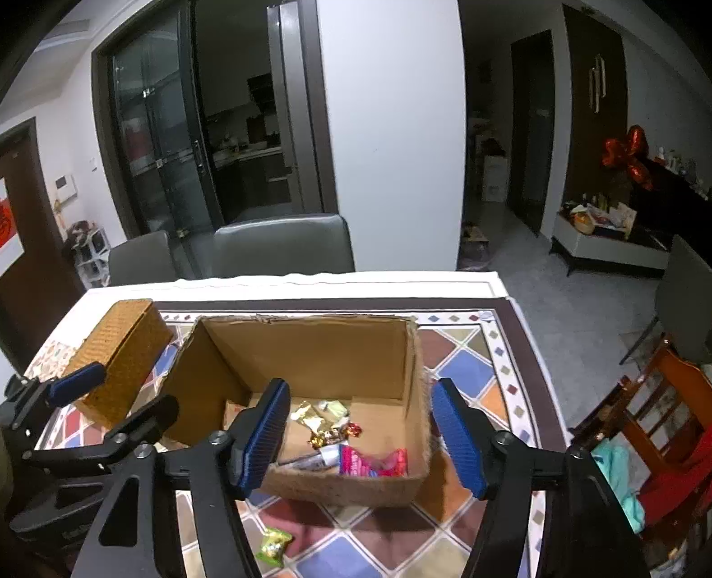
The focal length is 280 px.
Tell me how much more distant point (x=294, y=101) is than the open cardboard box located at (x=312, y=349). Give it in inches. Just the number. 34
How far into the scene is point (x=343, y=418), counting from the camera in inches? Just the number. 12
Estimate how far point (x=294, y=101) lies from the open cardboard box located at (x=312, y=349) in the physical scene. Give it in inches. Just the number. 53
